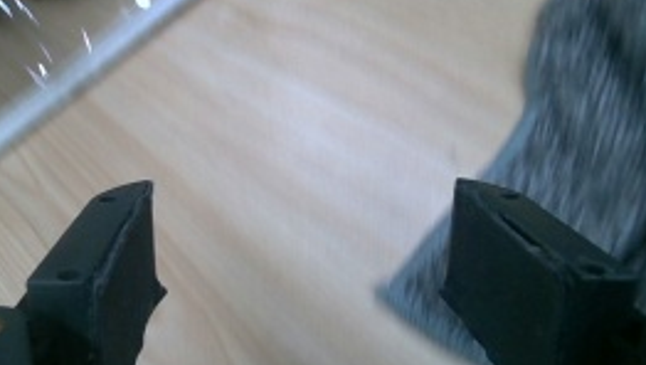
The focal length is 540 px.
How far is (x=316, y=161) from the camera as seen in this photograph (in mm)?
188

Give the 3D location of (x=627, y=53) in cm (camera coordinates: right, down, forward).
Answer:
(10.4, -4.5, 19.9)

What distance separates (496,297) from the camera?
87 mm

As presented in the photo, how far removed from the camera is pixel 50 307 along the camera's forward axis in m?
0.06

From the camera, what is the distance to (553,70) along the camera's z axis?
199 millimetres

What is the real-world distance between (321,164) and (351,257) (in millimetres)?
36

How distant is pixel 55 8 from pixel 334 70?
0.14m

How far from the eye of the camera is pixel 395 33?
0.715 feet

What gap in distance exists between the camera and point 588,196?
0.18m

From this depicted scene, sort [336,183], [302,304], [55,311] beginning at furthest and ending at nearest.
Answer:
[336,183] → [302,304] → [55,311]

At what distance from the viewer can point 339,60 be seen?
211 millimetres

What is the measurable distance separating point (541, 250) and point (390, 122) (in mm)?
121

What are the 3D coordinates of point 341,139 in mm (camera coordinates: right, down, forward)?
(6, -15, 192)

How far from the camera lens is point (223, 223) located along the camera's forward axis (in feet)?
0.58

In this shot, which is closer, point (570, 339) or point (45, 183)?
point (570, 339)

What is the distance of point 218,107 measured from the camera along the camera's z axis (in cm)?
20.1

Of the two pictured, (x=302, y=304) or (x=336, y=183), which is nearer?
(x=302, y=304)

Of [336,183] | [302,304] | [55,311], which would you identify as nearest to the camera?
[55,311]

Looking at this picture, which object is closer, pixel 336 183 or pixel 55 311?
pixel 55 311

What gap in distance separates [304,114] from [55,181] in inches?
3.73

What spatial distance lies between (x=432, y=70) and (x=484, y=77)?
19mm

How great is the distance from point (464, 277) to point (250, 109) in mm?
123

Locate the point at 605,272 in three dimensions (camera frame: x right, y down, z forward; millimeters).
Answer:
(36, 11, 73)
